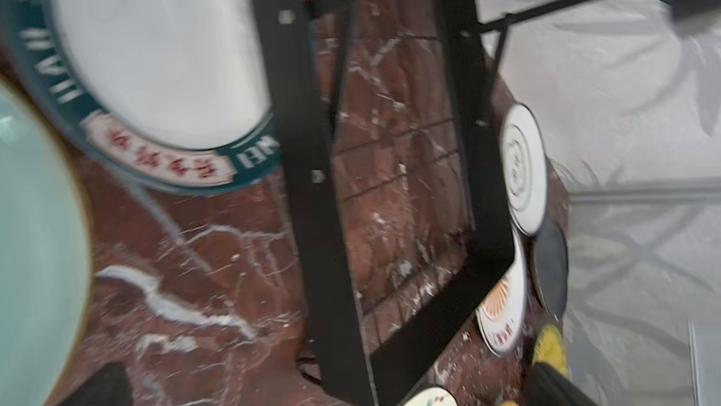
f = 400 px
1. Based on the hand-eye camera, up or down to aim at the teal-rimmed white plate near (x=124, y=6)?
Move the hand up.
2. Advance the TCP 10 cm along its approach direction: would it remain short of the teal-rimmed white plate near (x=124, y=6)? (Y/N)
Y
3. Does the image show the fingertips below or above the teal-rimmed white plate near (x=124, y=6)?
In the image, the fingertips are below the teal-rimmed white plate near (x=124, y=6).
